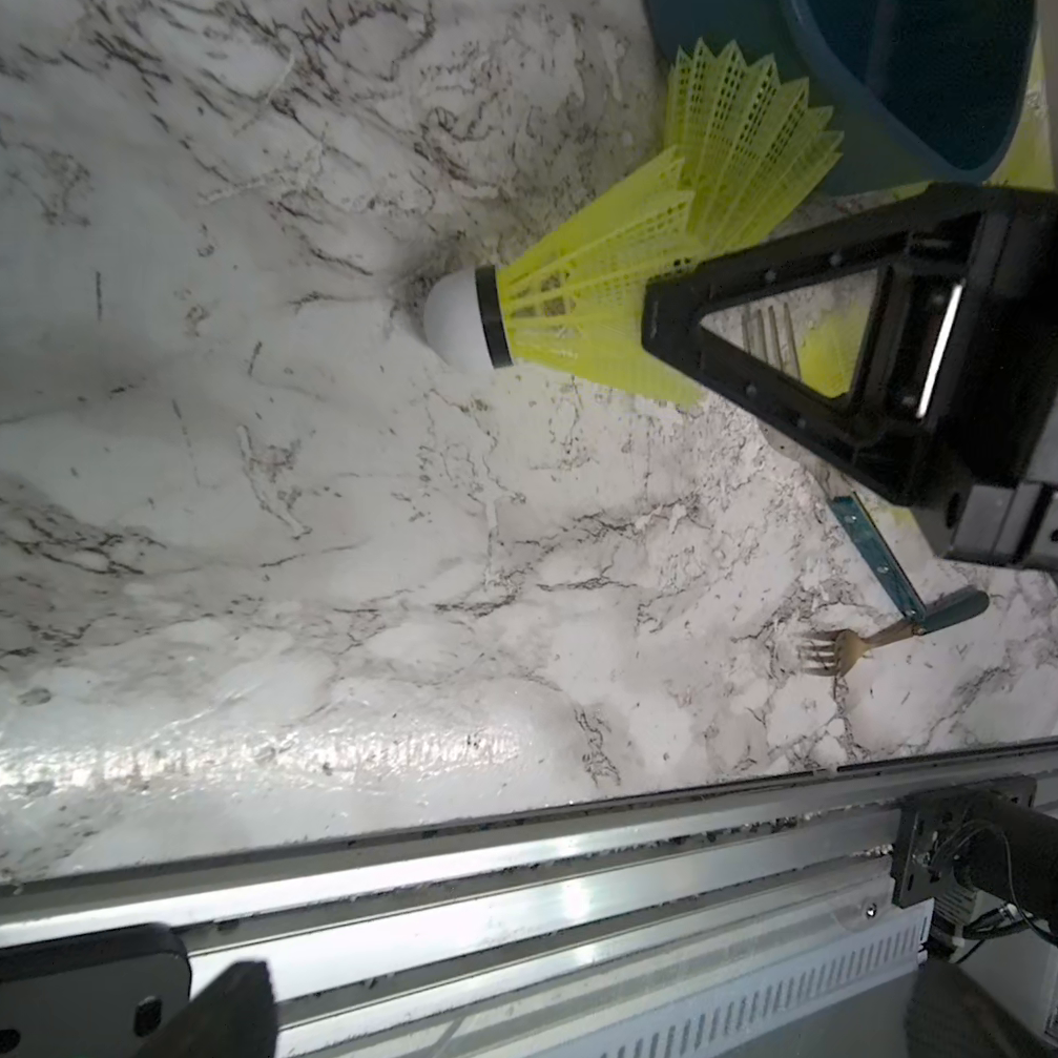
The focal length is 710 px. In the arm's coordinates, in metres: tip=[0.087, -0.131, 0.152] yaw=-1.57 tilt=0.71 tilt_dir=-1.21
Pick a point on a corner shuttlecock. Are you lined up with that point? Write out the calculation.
Corner shuttlecock: pixel (554, 310)
Spot straight below the gripper: (269, 688)
Offset right in the picture ≈ 0.077 m
Offset up in the picture ≈ 0.099 m
Picture right, in the arm's axes = (cos(yaw), sin(yaw)) = (cos(-1.57), sin(-1.57)) = (0.001, -1.000)
Picture up, in the arm's axes = (-sin(yaw), cos(yaw)) = (1.000, 0.001)
Move = offset right × picture right + offset up × picture up = 0.077 × (0.001, -1.000) + 0.099 × (1.000, 0.001) = (0.099, -0.077) m
New position = tip + move = (0.087, -0.131) + (0.099, -0.077) = (0.186, -0.208) m
Length of the move = √(0.099² + (-0.077)²) = 0.125 m
Lined up (within 0.02 m)? 0.125 ≥ 0.02, so no
